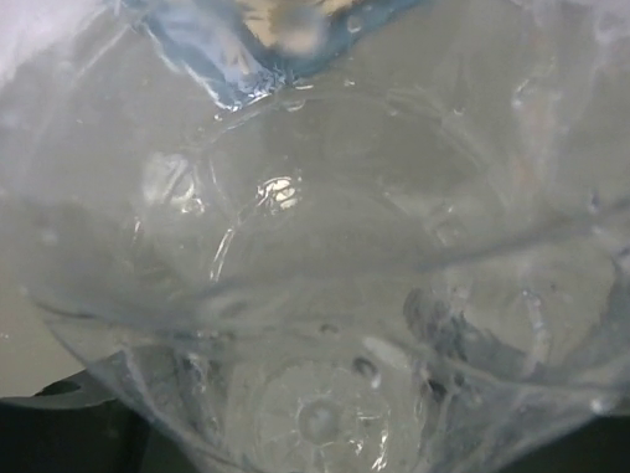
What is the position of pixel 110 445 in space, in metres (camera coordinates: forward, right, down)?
(0.033, -0.014, 0.014)

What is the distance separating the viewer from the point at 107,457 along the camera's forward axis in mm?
32

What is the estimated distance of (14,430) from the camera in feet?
0.106

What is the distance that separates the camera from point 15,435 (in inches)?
1.27

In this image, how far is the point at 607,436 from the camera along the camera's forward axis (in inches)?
1.23

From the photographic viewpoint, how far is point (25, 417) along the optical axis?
33 millimetres

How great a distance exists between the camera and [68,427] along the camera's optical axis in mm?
33

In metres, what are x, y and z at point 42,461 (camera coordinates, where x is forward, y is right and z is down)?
(0.031, -0.018, 0.014)

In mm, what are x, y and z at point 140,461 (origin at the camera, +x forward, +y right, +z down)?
(32, -12, 15)

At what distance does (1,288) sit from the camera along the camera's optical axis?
475 mm

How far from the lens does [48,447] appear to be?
0.033 meters

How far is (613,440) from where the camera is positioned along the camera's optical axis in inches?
1.22
